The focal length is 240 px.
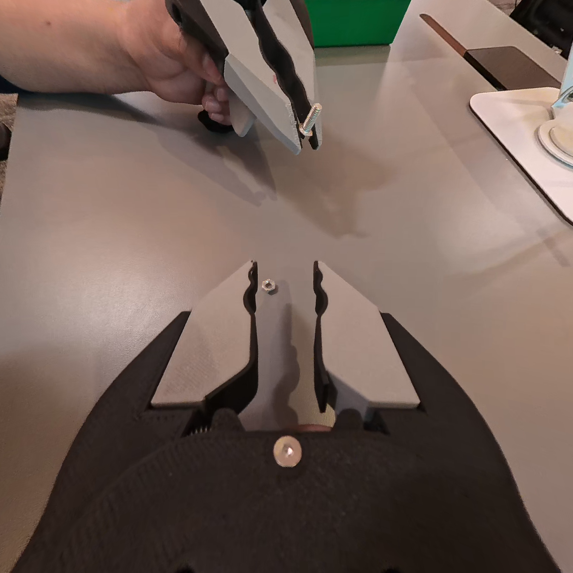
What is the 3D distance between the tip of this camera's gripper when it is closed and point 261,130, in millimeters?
194

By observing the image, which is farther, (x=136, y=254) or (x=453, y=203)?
(x=453, y=203)

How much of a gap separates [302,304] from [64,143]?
11.05 inches

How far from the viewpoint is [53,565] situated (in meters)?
0.037

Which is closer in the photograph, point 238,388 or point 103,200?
point 238,388

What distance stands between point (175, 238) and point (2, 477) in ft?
0.571

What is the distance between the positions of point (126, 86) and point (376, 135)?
0.876 ft

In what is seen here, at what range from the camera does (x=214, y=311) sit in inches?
3.68

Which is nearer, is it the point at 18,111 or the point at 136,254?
the point at 136,254

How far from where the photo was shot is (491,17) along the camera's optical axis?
430mm

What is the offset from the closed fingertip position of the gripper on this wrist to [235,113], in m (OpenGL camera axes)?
(-0.039, 0.118, -0.032)

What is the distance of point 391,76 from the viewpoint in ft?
1.071

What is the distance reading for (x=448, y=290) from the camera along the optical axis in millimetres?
201

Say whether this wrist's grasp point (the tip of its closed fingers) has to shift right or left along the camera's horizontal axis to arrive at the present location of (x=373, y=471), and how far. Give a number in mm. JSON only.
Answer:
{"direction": "right", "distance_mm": 17}

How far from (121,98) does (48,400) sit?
306 millimetres

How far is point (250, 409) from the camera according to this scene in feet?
0.511

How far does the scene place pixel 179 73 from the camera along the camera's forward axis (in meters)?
0.204

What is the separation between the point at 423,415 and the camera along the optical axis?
6.0 centimetres

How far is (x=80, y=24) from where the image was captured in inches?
8.06

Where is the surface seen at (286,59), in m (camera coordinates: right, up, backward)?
(0.000, 0.148, -0.157)

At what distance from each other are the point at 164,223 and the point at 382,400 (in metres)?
0.211

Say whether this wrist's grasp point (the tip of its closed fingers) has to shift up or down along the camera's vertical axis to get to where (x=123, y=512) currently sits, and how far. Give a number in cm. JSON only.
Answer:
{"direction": "down", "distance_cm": 5.4}

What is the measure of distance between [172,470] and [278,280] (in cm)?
15.3

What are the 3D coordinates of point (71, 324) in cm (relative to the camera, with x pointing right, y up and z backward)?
(-15.1, -2.6, -16.9)

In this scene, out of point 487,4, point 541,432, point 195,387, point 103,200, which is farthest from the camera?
point 487,4

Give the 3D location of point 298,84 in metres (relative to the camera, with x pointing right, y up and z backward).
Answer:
(0.008, 0.131, -0.155)

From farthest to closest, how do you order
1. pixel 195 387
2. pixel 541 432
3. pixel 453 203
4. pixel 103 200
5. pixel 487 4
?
pixel 487 4 → pixel 453 203 → pixel 103 200 → pixel 541 432 → pixel 195 387
